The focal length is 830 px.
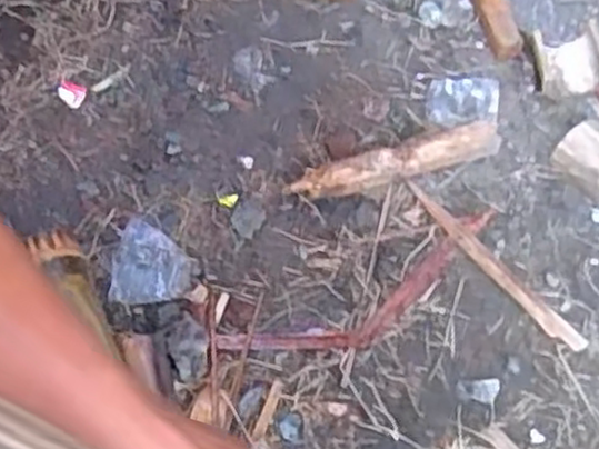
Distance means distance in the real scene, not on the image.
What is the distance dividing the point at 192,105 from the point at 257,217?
0.206 meters

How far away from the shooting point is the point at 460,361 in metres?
1.077

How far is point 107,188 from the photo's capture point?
1.167 m

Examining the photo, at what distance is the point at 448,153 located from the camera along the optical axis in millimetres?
1181

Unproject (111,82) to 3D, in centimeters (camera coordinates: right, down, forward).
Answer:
(-28.4, -21.4, 123.7)

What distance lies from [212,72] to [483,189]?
0.438 meters

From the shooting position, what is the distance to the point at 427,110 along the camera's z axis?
1245 mm

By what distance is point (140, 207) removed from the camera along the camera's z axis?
1.161 m

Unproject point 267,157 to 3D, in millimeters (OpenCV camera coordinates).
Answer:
(-48, -98, 1208)

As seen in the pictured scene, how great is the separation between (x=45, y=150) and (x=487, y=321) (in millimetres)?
666

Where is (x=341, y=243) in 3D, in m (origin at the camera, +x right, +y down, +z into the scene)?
(0.058, 0.027, 1.151)

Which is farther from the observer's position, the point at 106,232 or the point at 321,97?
the point at 321,97

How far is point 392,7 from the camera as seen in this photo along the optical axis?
4.378 ft

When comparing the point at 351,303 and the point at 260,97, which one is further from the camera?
the point at 260,97

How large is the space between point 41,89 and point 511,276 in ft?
2.400

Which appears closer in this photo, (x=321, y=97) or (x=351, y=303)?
(x=351, y=303)

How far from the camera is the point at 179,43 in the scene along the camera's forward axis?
1276 mm

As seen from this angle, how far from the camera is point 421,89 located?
1.262 m

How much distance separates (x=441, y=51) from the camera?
4.292 feet

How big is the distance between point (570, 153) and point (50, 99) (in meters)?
0.761

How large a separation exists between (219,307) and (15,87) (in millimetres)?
465
